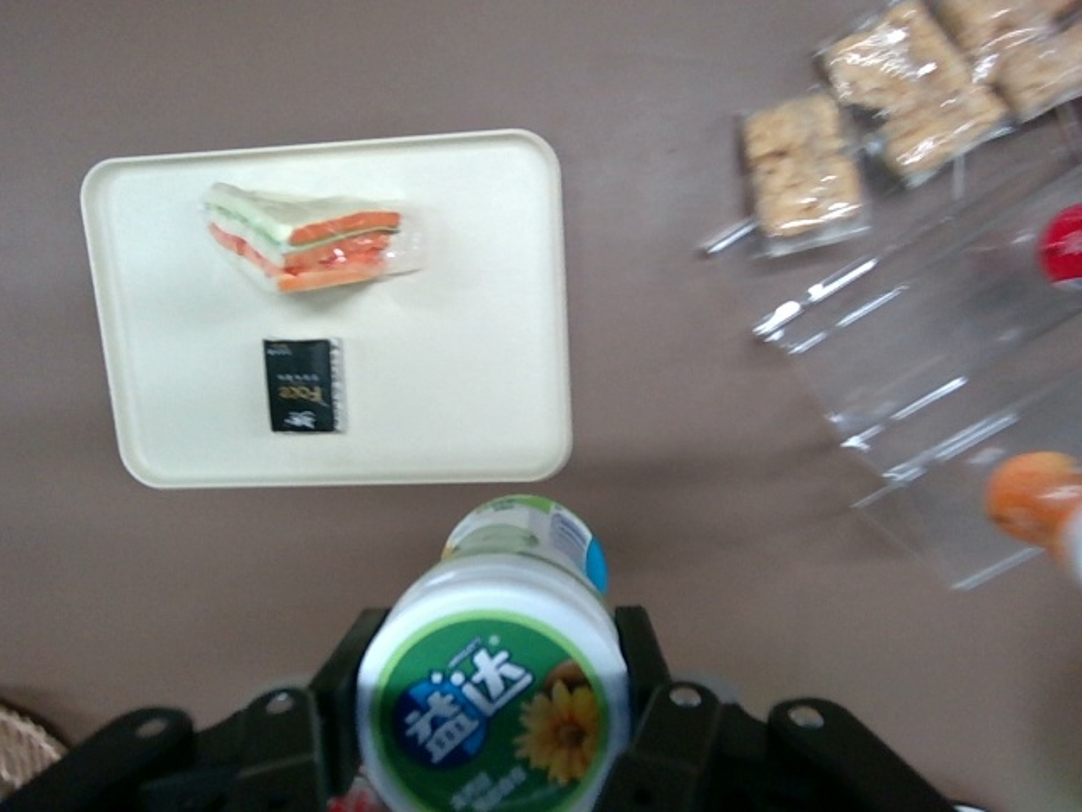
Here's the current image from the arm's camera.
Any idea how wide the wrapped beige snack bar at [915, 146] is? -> roughly 4.1 centimetres
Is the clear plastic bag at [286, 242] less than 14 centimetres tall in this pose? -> yes
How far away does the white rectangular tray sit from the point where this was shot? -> roughly 52.0 centimetres
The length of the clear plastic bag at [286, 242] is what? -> roughly 15.7 centimetres
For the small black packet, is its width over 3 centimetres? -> yes
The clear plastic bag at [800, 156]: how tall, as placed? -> roughly 6.0 centimetres
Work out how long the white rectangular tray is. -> roughly 38.9 centimetres
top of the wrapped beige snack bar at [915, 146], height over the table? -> roughly 5.8 centimetres
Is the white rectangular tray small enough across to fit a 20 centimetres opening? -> no
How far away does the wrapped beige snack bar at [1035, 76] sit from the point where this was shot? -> roughly 40.3 centimetres
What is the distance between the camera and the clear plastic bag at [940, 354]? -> roughly 48.6 centimetres
